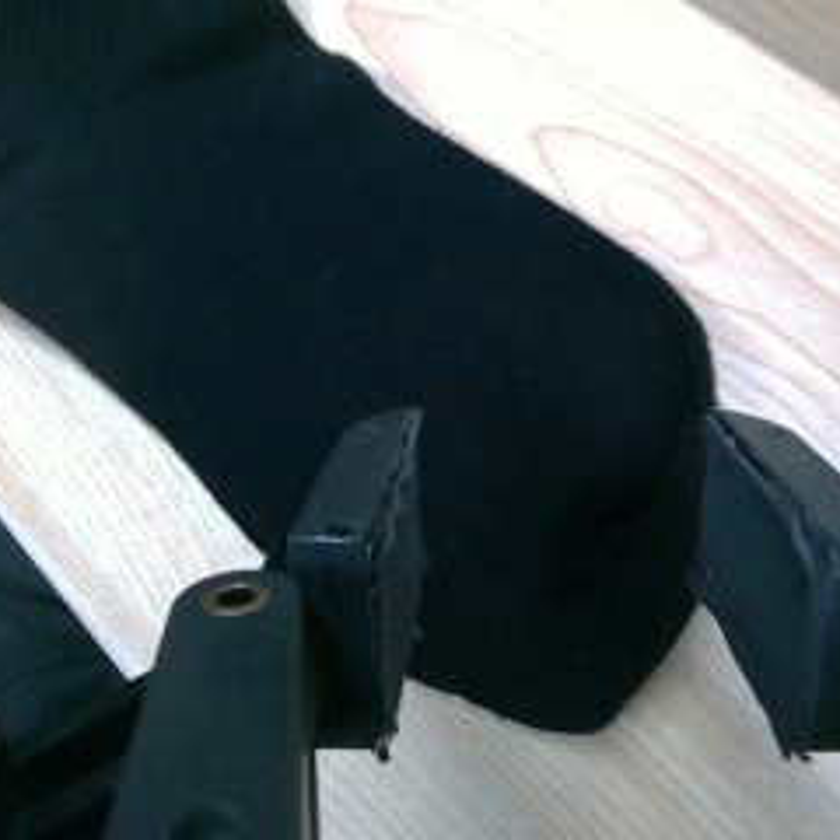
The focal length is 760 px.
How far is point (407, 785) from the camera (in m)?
0.127
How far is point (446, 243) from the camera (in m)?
0.151
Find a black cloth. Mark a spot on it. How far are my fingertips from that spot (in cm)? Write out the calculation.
Where the fingertips would meet: at (555, 463), depth: about 11.2 cm
Black cloth: at (299, 274), depth: about 15.3 cm
Forward = object depth - fingertip depth = 15.3 - 11.2 = 4.1 cm
Right of the fingertips: about -4.8 cm
Down from the fingertips: about -3.6 cm
Total distance = sqrt(forward^2 + right^2 + down^2) = sqrt(4.1^2 + (-4.8)^2 + (-3.6)^2) = 7.3 cm
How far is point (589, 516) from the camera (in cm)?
13.1
